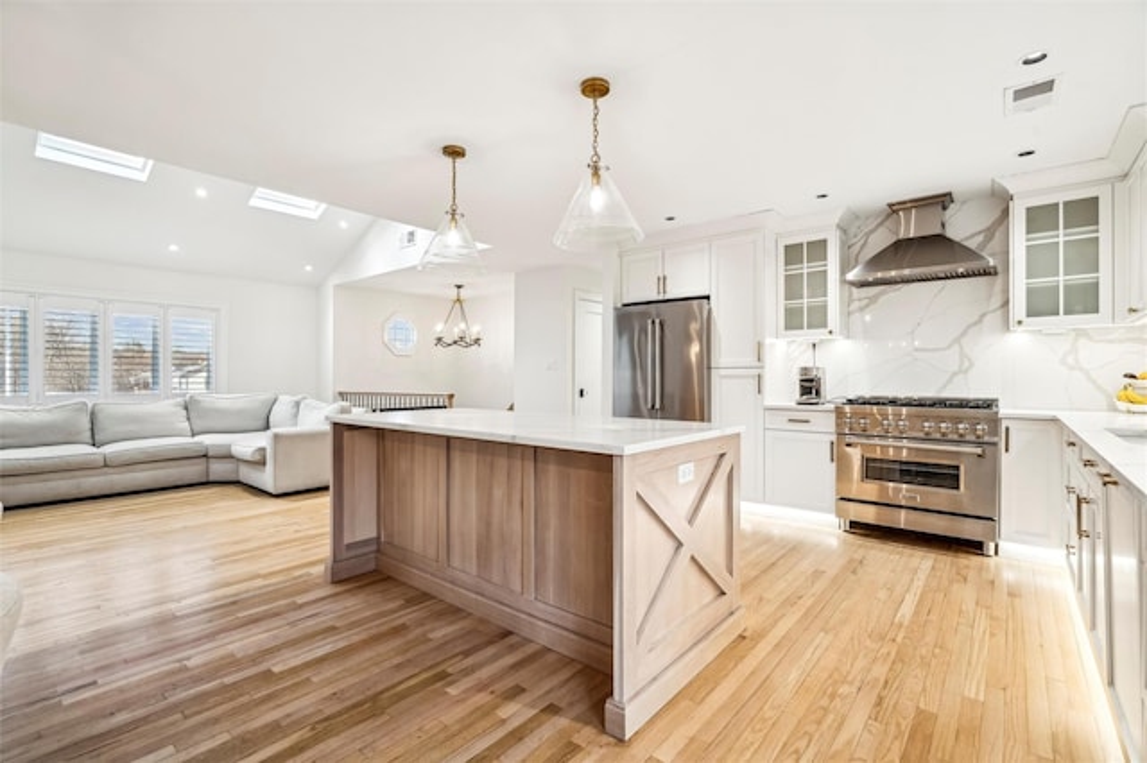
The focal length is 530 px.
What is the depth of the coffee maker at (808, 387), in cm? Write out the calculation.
Edges: (810, 365), (810, 404)
Actual size ≈ 31.4 cm
Size in pixels = 404 - 365 = 39 px
Depth = focal length · actual size / size in pixels = 530 · 31.4 / 39 = 426.7 cm
